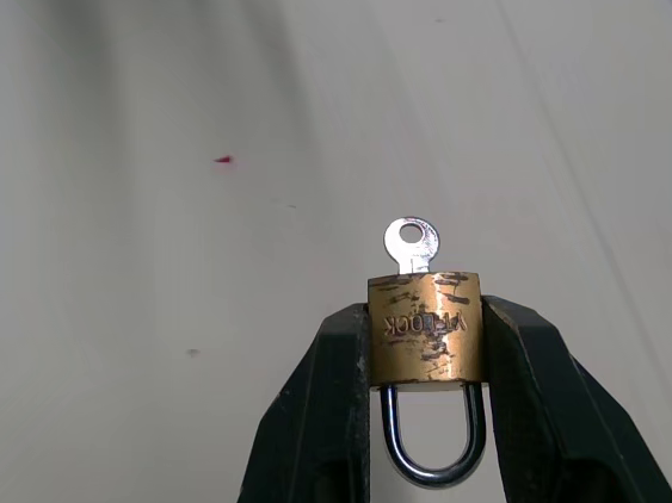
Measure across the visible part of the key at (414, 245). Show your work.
Actual size ≈ 1.2 cm
Edges: (384, 245), (438, 245)
Size in pixels = 438 - 384 = 54 px
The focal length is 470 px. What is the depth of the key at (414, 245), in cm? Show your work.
Distance from the camera = focal length * actual size / size in pixels = 470 * 1.2 / 54 = 10.4 cm
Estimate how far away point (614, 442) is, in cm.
6.1
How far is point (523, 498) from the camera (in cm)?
7.2
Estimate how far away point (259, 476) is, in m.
0.061
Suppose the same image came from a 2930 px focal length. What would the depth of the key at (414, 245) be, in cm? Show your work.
Distance from the camera = focal length * actual size / size in pixels = 2930 * 1.2 / 54 = 65.1 cm
